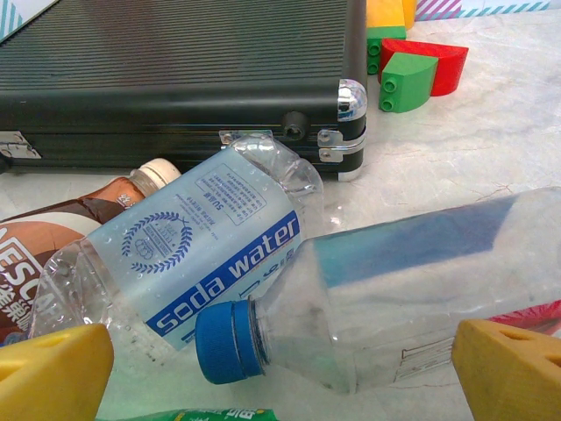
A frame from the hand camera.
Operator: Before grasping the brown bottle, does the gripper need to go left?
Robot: yes
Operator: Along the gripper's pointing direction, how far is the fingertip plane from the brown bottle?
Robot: around 0.066 m
